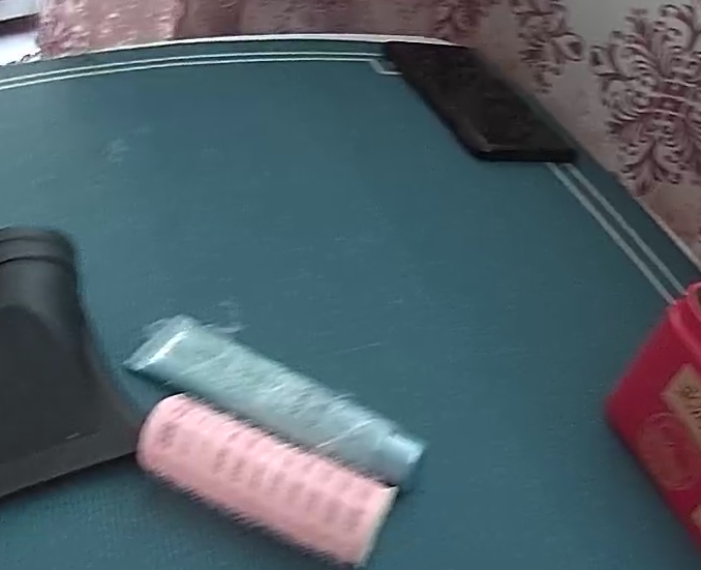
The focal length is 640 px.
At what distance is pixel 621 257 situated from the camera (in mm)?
319

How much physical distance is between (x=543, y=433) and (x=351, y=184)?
0.539 ft

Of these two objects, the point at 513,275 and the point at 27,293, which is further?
the point at 513,275

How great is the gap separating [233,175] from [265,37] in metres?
0.206

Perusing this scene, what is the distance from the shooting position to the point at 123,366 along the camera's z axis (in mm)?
215

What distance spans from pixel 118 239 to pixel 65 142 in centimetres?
10.0

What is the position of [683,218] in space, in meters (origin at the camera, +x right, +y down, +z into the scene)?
(0.201, -0.048, 0.353)

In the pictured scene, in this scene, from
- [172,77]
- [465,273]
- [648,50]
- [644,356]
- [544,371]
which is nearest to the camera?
[644,356]

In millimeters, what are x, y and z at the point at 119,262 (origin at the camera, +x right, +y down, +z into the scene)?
(-97, -13, 256)

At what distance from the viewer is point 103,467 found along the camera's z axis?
0.603ft

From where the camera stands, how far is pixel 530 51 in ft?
1.579

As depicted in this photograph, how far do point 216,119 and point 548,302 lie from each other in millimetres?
213

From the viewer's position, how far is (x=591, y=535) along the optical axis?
18.6 centimetres

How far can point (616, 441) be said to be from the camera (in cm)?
21.9

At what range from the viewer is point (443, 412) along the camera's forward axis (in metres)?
0.219

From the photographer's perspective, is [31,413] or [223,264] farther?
[223,264]

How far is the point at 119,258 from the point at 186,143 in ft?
0.322

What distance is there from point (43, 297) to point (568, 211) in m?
0.274

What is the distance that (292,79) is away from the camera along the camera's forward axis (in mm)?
412

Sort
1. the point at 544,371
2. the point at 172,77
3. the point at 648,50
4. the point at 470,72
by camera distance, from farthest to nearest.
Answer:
the point at 470,72 > the point at 172,77 > the point at 648,50 > the point at 544,371

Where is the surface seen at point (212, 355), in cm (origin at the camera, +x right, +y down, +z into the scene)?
(-4.7, 2.2, 21.3)

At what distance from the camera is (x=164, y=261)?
259 millimetres

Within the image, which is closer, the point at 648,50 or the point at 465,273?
the point at 465,273
